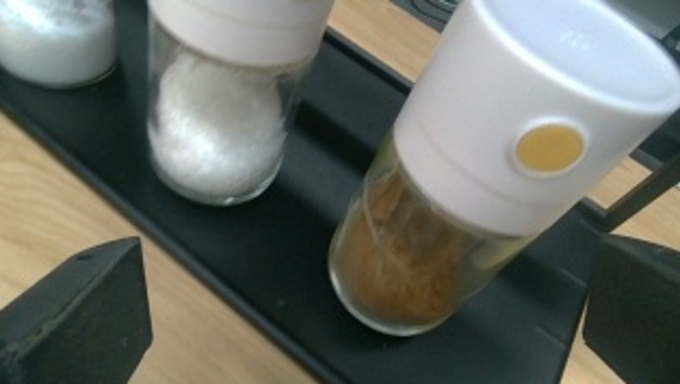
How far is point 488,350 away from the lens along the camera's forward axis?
239 mm

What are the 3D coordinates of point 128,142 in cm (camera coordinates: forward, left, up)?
(24.8, 11.3, 2.6)

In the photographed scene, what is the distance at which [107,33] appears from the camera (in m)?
0.254

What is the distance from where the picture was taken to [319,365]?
204 mm

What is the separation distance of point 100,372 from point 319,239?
18.0cm

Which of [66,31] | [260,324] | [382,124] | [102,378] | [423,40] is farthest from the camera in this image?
[423,40]

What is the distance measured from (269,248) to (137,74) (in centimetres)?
13.7

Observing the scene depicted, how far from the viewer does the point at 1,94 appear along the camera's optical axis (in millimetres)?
237

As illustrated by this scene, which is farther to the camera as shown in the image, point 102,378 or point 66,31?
point 66,31

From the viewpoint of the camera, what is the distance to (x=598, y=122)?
0.443 ft

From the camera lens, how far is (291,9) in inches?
6.75

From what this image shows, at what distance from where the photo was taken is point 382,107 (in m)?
0.337

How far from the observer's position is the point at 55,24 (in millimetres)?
233

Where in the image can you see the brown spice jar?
(471, 187)

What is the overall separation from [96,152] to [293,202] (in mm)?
105

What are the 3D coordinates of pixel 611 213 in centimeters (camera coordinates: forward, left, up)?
(33.3, -18.8, -1.5)

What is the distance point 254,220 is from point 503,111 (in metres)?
0.143

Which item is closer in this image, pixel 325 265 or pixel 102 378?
pixel 102 378
